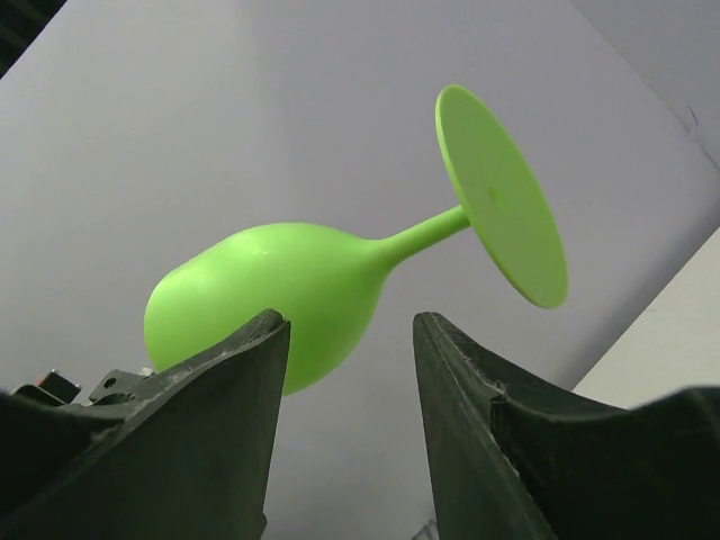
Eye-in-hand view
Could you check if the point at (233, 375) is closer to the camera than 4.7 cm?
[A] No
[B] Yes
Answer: A
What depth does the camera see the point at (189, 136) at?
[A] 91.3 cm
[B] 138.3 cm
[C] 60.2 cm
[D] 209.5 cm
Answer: C
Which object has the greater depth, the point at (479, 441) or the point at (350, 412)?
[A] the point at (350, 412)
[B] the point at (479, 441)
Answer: A
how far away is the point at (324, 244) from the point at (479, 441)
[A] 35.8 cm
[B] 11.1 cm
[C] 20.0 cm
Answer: B
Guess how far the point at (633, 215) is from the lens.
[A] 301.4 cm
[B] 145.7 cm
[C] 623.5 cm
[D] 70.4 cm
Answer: D
